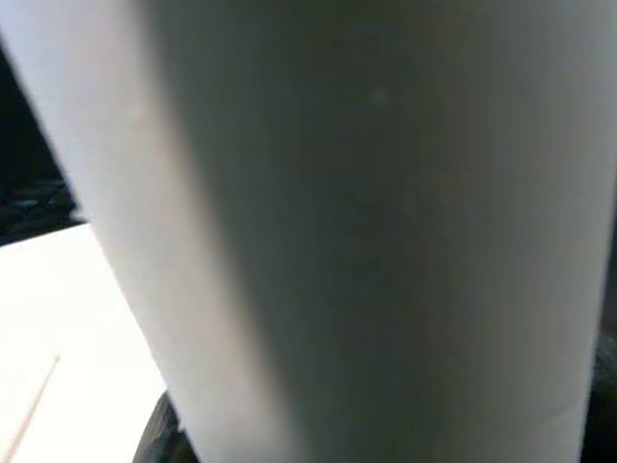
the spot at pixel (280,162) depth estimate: 4.7cm.
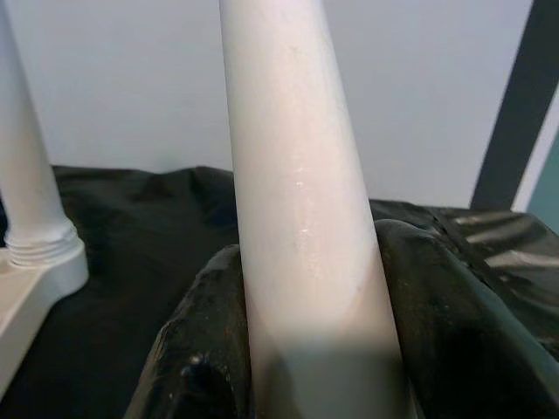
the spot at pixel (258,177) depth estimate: 7.9cm.
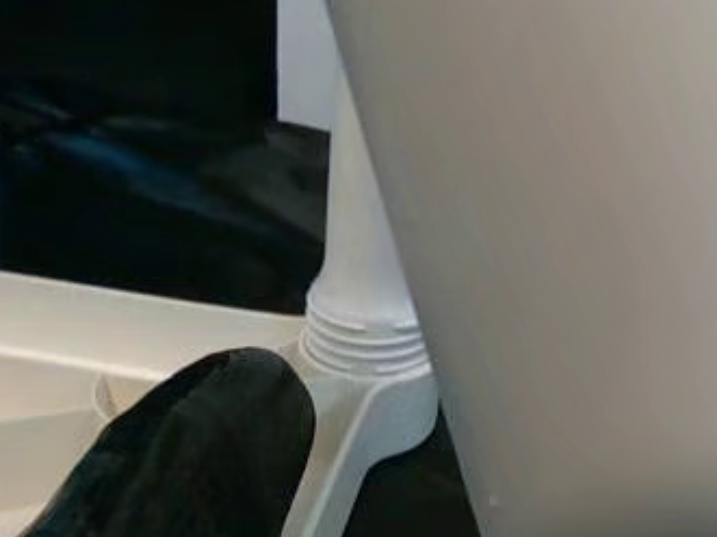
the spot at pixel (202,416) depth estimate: 8.1cm.
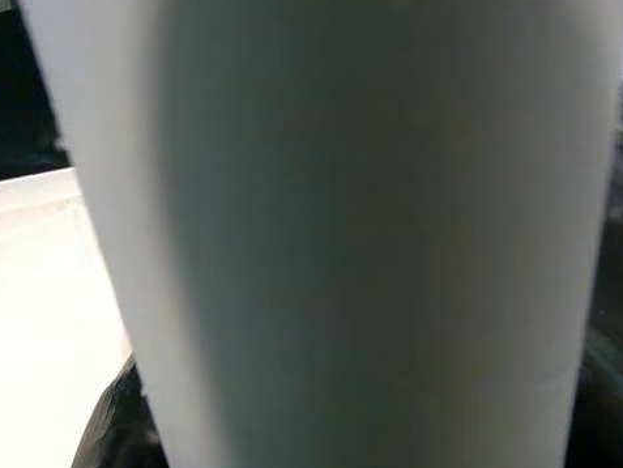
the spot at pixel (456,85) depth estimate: 4.4cm.
